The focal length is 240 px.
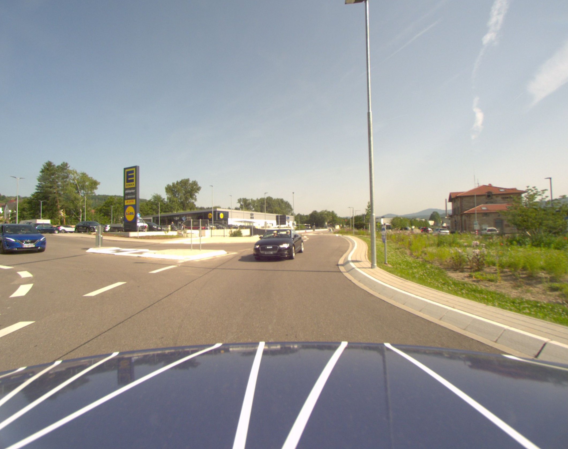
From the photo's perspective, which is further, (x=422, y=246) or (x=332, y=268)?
(x=422, y=246)

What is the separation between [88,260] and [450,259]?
52.7ft

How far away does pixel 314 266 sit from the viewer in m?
9.30

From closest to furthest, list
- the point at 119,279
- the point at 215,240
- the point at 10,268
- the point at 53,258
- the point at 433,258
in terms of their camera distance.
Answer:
the point at 119,279
the point at 433,258
the point at 10,268
the point at 53,258
the point at 215,240

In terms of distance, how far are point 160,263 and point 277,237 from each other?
5.92 m

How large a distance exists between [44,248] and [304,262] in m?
15.4

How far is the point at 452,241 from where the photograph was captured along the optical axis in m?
13.9

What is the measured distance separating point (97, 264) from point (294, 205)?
2766 centimetres

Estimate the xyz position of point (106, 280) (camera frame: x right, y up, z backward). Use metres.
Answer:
(-5.89, -1.84, -7.58)

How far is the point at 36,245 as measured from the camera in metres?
12.7

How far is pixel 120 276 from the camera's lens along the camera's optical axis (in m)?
8.49

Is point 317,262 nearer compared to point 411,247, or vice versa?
point 317,262

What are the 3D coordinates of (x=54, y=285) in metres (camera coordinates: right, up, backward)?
(-7.06, -1.86, -6.89)

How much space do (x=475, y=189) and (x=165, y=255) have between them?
67528 millimetres

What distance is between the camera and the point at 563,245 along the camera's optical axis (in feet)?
36.1

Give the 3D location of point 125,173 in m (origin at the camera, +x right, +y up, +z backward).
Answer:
(-19.47, 6.18, -28.00)

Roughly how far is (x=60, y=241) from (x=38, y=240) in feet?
26.6

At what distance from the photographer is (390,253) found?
12469mm

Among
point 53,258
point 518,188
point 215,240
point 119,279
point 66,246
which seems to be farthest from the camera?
point 518,188

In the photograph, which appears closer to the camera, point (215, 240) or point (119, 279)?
point (119, 279)

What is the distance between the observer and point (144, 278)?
26.3 ft

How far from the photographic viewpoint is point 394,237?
67.9 feet

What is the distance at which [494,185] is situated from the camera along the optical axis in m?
58.6
